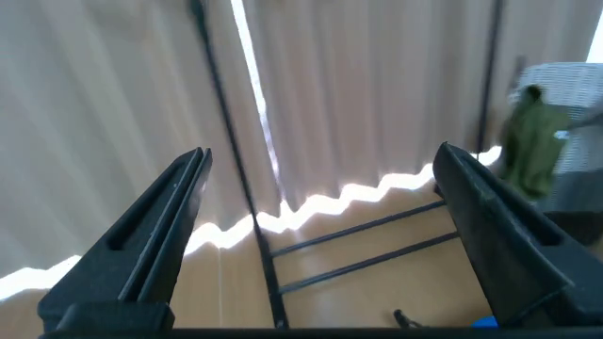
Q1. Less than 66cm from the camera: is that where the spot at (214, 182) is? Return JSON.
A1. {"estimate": false}

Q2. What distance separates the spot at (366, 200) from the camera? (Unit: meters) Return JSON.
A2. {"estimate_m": 1.240}

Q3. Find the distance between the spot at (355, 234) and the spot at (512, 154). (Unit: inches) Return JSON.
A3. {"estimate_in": 21.3}

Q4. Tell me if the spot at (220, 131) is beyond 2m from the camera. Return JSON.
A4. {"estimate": false}

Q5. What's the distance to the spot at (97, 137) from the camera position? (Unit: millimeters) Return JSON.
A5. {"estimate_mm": 965}

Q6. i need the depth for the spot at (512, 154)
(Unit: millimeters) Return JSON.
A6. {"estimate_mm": 746}

